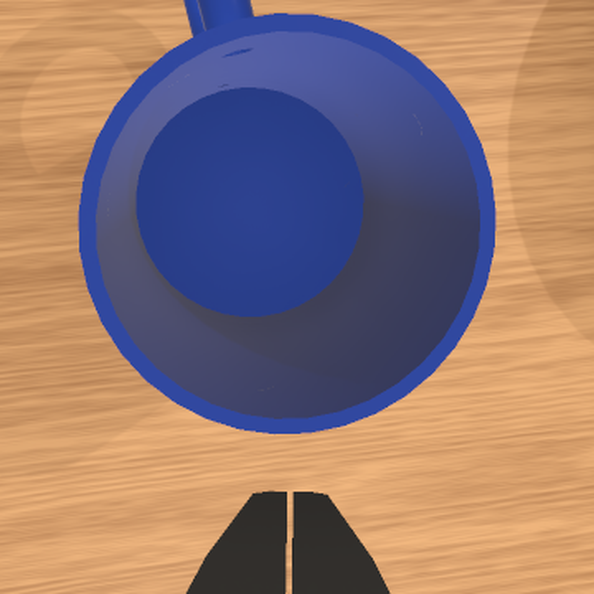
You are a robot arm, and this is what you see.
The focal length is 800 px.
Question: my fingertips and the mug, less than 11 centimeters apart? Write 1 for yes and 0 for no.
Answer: 0

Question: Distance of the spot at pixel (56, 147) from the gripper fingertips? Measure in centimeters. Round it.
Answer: 17

